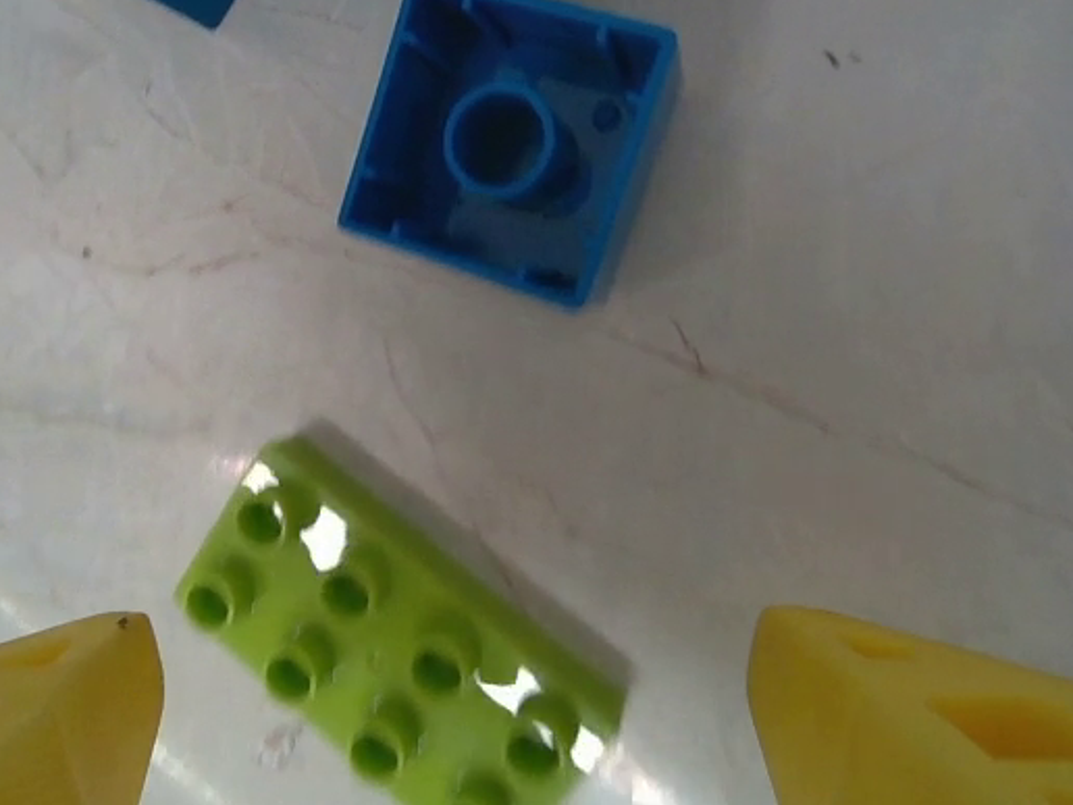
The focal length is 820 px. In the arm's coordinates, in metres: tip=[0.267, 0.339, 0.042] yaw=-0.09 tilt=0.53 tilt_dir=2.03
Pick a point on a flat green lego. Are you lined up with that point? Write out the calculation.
Flat green lego: pixel (408, 666)
Spot straight below the gripper: (499, 593)
Offset right in the image ~ -0.011 m
Offset up in the image ~ -0.009 m
Image right, in the arm's axes = (cos(yaw), sin(yaw)) = (cos(-0.09), sin(-0.09)) = (0.996, -0.090)
Image up, in the arm's axes = (-sin(yaw), cos(yaw)) = (0.090, 0.996)
Move = offset right * image right + offset up * image up = -0.011 * (0.996, -0.090) + (-0.009) * (0.090, 0.996) = (-0.012, -0.008) m
New position = tip + move = (0.267, 0.339) + (-0.012, -0.008) = (0.255, 0.331) m
Distance to move = sqrt((-0.012)**2 + (-0.008)**2) = 0.014 m
Lined up (within 0.02 m)? 0.014 < 0.02, so yes
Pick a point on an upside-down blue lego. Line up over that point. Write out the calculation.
Upside-down blue lego: pixel (512, 136)
Spot straight below the gripper: (499, 593)
Offset right in the image ~ 0.003 m
Offset up in the image ~ 0.062 m
Image right, in the arm's axes = (cos(yaw), sin(yaw)) = (cos(-0.09), sin(-0.09)) = (0.996, -0.090)
Image up, in the arm's axes = (-sin(yaw), cos(yaw)) = (0.090, 0.996)
Move = offset right * image right + offset up * image up = 0.003 * (0.996, -0.090) + 0.062 * (0.090, 0.996) = (0.009, 0.061) m
New position = tip + move = (0.267, 0.339) + (0.009, 0.061) = (0.276, 0.400) m
Distance to move = sqrt(0.009**2 + 0.061**2) = 0.062 m
Lined up already (within 0.02 m)? 0.062 >= 0.02, so no
